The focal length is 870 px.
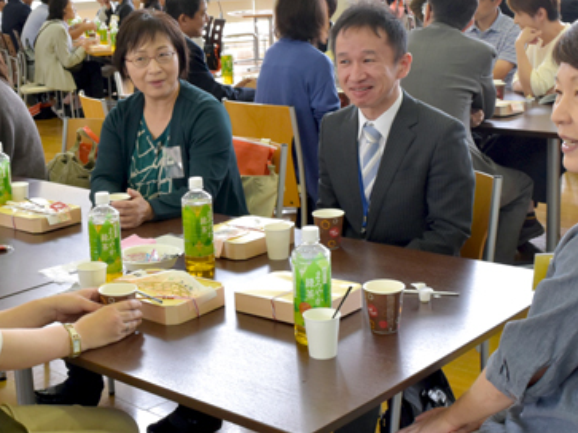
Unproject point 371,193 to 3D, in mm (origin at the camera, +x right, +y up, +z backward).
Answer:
(225, 63, -2381)

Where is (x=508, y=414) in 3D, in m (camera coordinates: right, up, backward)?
(0.38, -0.34, -1.51)

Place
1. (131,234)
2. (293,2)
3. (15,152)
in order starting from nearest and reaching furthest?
1. (131,234)
2. (15,152)
3. (293,2)

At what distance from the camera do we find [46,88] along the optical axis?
8.02 m

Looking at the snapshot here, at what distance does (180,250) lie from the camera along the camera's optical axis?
84.5 inches

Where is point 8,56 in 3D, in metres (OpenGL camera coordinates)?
(-2.74, 1.57, -8.38)

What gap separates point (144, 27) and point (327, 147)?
70cm

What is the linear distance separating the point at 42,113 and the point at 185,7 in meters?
4.46

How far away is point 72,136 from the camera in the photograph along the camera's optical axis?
146 inches

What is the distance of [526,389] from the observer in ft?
4.58

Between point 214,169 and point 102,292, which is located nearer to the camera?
point 102,292

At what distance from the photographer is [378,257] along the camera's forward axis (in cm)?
209

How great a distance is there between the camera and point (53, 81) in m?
7.99

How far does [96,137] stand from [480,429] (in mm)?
2295

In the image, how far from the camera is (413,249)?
7.41 feet

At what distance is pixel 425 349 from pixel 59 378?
1.98 m

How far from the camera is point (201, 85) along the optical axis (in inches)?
175

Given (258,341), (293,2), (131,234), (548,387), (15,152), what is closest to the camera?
(548,387)

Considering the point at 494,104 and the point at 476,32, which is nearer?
the point at 494,104

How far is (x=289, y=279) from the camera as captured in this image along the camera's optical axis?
1.87 m

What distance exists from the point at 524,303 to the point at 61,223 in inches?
52.7

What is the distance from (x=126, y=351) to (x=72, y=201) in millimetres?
1194

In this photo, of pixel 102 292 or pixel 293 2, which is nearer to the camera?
pixel 102 292
